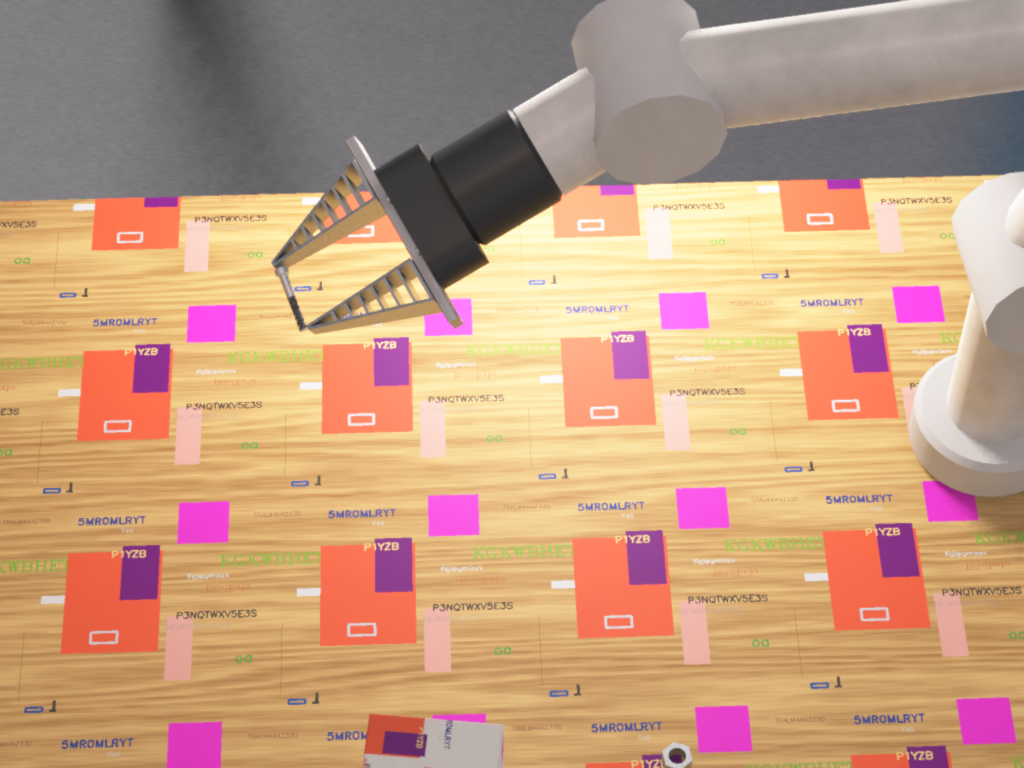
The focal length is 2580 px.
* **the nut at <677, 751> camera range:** 1.52 meters
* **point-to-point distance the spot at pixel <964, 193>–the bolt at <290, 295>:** 0.56 meters
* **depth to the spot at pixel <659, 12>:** 1.40 meters
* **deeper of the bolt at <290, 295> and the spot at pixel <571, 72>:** The spot at pixel <571, 72>
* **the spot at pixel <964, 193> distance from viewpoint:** 1.77 meters
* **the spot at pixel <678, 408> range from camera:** 1.67 meters
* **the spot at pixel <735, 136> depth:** 3.00 meters
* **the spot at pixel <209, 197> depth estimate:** 1.77 meters
